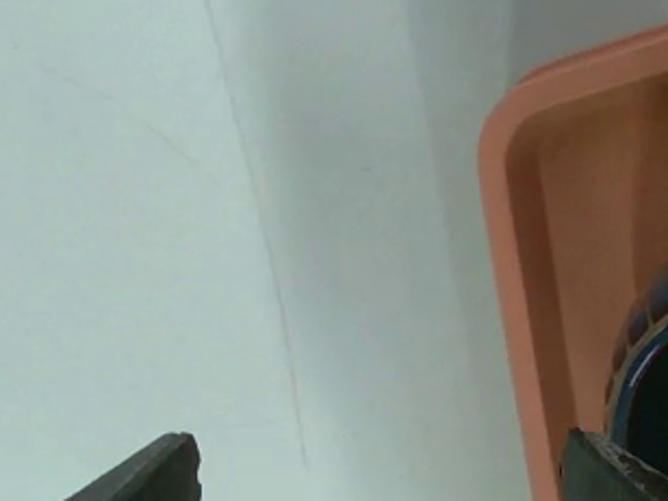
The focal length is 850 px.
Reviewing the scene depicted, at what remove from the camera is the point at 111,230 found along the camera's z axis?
312mm

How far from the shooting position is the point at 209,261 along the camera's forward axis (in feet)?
0.97

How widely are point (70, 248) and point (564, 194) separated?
0.19 meters

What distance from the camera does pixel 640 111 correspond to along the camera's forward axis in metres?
0.22

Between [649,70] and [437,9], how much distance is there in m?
0.07

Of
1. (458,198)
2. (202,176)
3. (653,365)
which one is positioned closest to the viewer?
(653,365)

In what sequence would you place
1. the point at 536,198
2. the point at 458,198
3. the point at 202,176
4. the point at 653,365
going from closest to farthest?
the point at 653,365, the point at 536,198, the point at 458,198, the point at 202,176

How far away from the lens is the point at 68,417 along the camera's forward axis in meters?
0.34

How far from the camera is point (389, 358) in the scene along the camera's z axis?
27.5 cm

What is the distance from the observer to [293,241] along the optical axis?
0.28 m

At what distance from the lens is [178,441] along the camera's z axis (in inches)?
5.31

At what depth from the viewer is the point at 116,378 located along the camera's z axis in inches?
12.85

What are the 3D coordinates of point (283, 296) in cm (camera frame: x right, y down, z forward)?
(-1.7, 1.6, 28.7)

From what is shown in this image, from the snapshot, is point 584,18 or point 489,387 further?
point 489,387

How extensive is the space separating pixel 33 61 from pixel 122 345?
105 mm

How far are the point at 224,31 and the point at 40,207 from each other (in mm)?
103

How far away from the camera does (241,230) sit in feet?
0.95

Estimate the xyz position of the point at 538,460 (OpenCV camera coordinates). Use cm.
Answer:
(5.6, 5.7, 22.4)

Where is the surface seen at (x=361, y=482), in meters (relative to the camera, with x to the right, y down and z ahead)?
(0.009, 0.081, 0.289)

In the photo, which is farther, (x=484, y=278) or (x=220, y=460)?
(x=220, y=460)

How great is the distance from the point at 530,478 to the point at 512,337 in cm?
4.1

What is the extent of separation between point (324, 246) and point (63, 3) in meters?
0.12

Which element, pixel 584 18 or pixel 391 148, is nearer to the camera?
pixel 584 18
